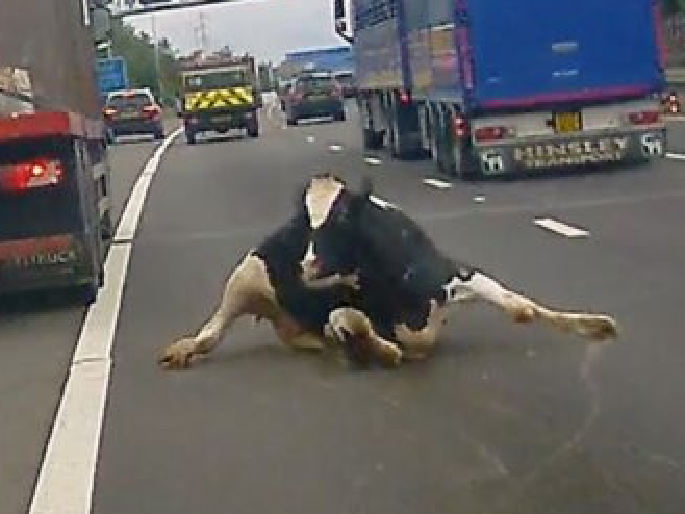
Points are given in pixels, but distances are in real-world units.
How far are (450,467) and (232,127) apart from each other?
50.3 m

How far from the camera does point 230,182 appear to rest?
3201cm

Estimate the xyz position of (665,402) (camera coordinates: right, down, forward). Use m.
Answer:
(1.40, 0.63, 9.59)

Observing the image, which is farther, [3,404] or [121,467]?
[3,404]

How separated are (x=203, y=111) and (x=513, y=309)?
153ft

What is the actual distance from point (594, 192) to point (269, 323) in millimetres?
10980

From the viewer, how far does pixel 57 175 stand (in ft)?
47.0

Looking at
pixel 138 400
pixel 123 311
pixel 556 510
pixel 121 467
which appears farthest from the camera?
pixel 123 311

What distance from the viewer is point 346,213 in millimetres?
11298

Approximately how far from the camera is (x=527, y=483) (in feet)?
26.6

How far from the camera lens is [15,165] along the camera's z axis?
14.3 meters

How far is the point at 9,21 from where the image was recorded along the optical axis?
18.8 meters

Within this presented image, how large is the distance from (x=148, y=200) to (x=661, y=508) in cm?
2121

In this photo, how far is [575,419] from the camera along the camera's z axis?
935cm

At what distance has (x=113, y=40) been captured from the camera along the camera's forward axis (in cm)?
2297

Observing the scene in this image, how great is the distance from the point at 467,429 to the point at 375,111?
27833 mm

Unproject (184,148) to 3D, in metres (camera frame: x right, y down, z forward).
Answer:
(-3.73, -2.56, 52.18)

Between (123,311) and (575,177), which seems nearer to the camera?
(123,311)

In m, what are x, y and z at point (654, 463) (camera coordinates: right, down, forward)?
(1.17, 0.77, 8.28)

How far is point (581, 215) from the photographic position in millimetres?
19998

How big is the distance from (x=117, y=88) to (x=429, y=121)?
49228 millimetres

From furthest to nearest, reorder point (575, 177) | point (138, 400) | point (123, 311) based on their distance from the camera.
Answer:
point (575, 177)
point (123, 311)
point (138, 400)

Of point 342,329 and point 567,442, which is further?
point 342,329
